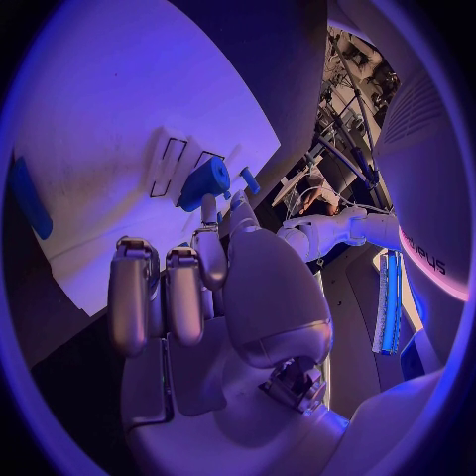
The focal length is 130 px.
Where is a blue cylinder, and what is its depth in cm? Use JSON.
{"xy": [212, 178], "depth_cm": 11.6}
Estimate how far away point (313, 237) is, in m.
0.334
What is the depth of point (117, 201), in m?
0.093
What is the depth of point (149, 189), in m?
0.111
